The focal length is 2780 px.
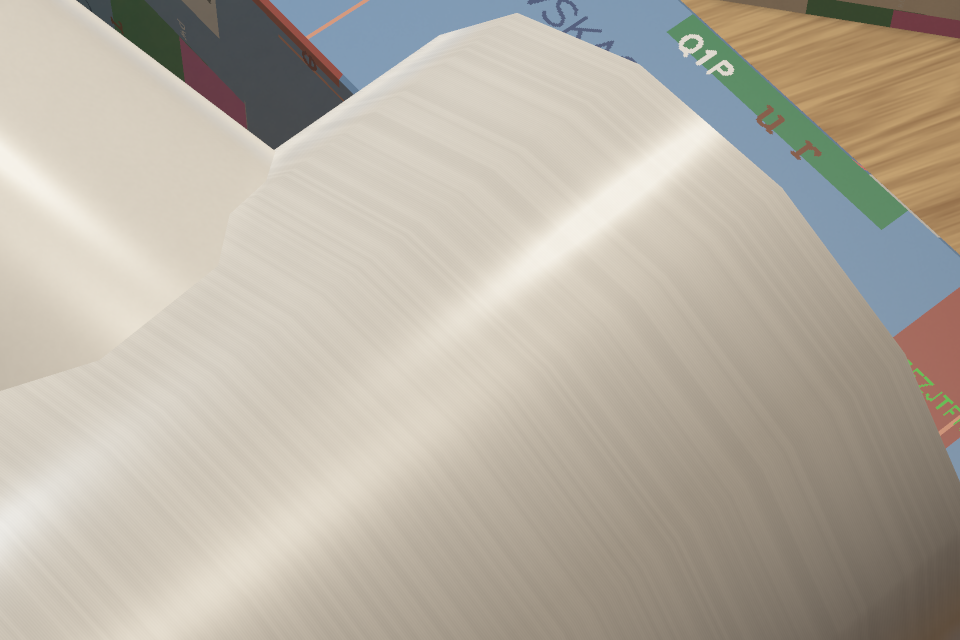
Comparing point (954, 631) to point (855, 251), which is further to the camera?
point (855, 251)

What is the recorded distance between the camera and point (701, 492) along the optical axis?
26.8 centimetres

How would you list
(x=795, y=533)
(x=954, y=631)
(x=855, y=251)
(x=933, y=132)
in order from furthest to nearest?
(x=933, y=132), (x=855, y=251), (x=954, y=631), (x=795, y=533)

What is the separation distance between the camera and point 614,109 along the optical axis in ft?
0.928

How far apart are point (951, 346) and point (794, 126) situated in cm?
4.4

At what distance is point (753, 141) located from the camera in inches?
16.57

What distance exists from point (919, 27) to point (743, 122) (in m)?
0.266

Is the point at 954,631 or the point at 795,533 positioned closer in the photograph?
the point at 795,533

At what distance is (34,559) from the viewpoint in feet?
0.836

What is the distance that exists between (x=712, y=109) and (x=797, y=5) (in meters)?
0.262

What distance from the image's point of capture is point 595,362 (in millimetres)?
268

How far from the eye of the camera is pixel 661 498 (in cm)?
26.7

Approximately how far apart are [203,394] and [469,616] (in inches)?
1.30

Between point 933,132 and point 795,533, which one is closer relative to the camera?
point 795,533

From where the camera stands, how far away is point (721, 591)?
10.65 inches

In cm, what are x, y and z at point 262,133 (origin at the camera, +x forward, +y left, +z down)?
(46.9, 3.7, -3.1)

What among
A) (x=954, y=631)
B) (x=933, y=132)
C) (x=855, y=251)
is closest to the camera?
(x=954, y=631)

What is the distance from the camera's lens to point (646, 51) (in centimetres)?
43.0

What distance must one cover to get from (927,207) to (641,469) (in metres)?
0.397

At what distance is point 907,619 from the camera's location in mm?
288

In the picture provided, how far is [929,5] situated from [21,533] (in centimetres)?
45.0

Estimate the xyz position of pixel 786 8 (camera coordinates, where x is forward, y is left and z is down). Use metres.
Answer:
(0.680, -0.075, -0.076)

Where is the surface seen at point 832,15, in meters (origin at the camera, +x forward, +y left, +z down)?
(0.679, -0.086, -0.074)
